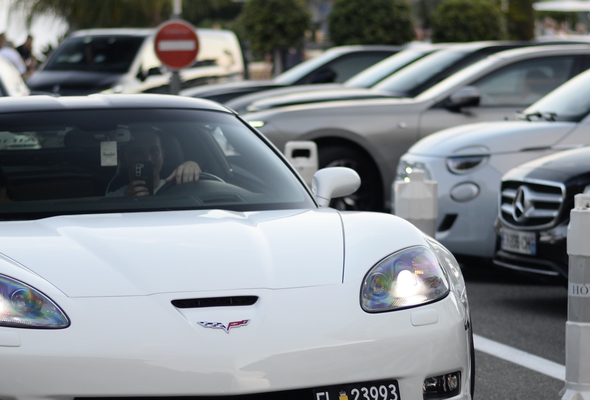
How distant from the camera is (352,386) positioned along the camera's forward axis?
5.11 meters

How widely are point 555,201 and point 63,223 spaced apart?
459 centimetres

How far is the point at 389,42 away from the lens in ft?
121

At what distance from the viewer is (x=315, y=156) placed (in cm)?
1000

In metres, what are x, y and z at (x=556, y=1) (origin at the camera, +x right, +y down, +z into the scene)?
(11.06, -8.42, 71.20)

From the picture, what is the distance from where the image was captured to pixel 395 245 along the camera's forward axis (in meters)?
5.56

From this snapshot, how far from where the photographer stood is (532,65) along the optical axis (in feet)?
48.6

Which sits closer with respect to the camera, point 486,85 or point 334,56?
point 486,85

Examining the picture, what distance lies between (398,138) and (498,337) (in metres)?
5.58

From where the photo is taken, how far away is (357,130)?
1424cm

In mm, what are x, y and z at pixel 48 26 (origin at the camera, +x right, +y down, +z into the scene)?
(-8531, -6034, 56679)

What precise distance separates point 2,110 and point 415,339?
2.17 meters

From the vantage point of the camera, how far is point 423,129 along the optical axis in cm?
1423

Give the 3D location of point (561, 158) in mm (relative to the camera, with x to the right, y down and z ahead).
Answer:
(1583, -247, 9964)

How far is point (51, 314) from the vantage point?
5.00 m

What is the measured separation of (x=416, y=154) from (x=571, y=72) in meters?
3.47

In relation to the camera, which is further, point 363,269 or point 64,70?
point 64,70

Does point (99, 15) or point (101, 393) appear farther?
point (99, 15)

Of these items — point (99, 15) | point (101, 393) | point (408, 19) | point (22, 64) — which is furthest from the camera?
point (99, 15)

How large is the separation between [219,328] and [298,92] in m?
12.9

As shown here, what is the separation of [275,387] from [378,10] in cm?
3242

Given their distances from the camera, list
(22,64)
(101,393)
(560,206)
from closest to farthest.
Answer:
(101,393) → (560,206) → (22,64)

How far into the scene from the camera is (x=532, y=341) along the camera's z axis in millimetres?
8614
